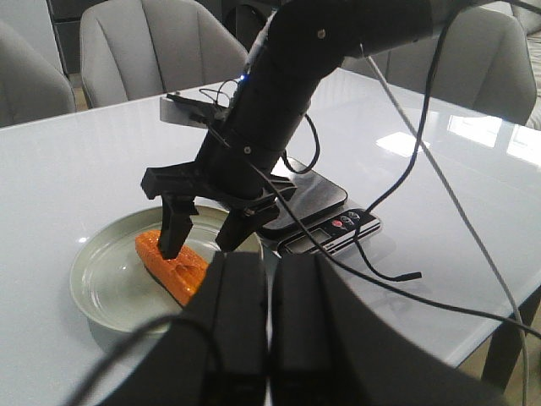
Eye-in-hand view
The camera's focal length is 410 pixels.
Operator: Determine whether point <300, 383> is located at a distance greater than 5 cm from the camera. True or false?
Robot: true
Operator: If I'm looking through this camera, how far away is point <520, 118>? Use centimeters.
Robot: Looks like 100.6 cm.
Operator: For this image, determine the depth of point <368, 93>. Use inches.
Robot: Roughly 38.4 in from the viewpoint.
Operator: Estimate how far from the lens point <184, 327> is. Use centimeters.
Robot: I'd estimate 7.7 cm.
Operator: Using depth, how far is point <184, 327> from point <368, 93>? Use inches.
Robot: Looks like 37.8 in.
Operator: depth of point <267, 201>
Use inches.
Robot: Somewhere near 15.6 in.
